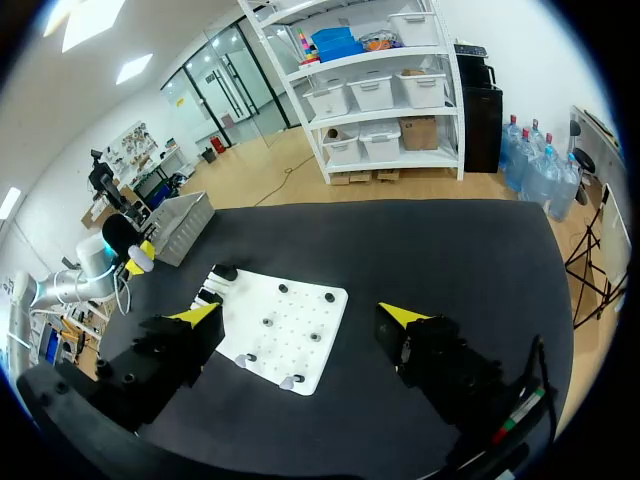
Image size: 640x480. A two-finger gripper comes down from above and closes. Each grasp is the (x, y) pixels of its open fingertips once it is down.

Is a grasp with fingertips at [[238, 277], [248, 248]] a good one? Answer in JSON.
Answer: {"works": false, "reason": "finger_hits_object"}

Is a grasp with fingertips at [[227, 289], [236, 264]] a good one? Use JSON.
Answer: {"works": true}

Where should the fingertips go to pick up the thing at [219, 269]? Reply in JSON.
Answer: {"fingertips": [[219, 290], [230, 261]]}

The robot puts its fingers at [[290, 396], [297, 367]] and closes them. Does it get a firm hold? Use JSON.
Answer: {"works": true}

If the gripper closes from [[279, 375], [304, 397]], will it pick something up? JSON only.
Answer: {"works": true}

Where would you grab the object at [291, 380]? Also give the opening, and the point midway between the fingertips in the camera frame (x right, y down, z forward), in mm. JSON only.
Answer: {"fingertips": [[282, 378], [309, 386]], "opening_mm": 38, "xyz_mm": [-15, 186, 216]}

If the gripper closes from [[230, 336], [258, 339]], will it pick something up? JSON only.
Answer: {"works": false, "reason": "misses"}

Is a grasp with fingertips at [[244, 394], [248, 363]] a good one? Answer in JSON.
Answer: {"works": false, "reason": "finger_hits_object"}

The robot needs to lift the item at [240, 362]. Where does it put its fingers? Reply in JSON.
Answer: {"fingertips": [[246, 375], [253, 347]]}

